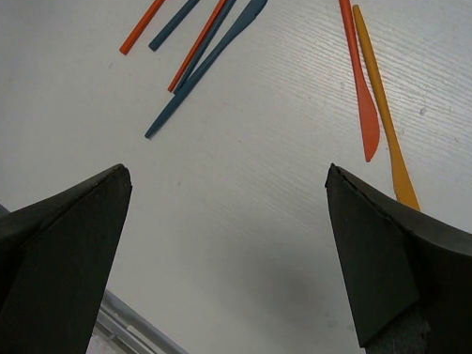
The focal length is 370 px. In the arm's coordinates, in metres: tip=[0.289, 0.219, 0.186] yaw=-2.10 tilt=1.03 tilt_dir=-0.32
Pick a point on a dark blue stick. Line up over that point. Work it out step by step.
Dark blue stick: at (256, 4)
Spot straight below the gripper: (302, 174)
Gap right in the picture ≈ -0.038 m
Gap up in the picture ≈ 0.153 m
Picture right, in the arm's axes = (cos(yaw), sin(yaw)) = (cos(-2.10), sin(-2.10)) = (-0.505, -0.863)
Picture up, in the arm's axes = (-sin(yaw), cos(yaw)) = (0.863, -0.505)
Move = gap right × picture right + gap up × picture up = -0.038 × (-0.505, -0.863) + 0.153 × (0.863, -0.505) = (0.151, -0.044) m
Goal = tip + move = (0.289, 0.219) + (0.151, -0.044) = (0.440, 0.175) m
Distance to move = √(0.151² + (-0.044)²) = 0.157 m
Lined up already (within 0.02 m)? 0.157 ≥ 0.02, so no
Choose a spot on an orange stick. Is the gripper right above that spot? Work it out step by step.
Orange stick: at (150, 13)
Spot straight below the gripper: (302, 174)
Gap right in the picture ≈ -0.147 m
Gap up in the picture ≈ 0.157 m
Picture right, in the arm's axes = (cos(yaw), sin(yaw)) = (cos(-2.10), sin(-2.10)) = (-0.505, -0.863)
Picture up, in the arm's axes = (-sin(yaw), cos(yaw)) = (0.863, -0.505)
Move = gap right × picture right + gap up × picture up = -0.147 × (-0.505, -0.863) + 0.157 × (0.863, -0.505) = (0.210, 0.048) m
Goal = tip + move = (0.289, 0.219) + (0.210, 0.048) = (0.499, 0.267) m
Distance to move = √(0.210² + 0.048²) = 0.215 m
Lined up (within 0.02 m)? 0.215 ≥ 0.02, so no
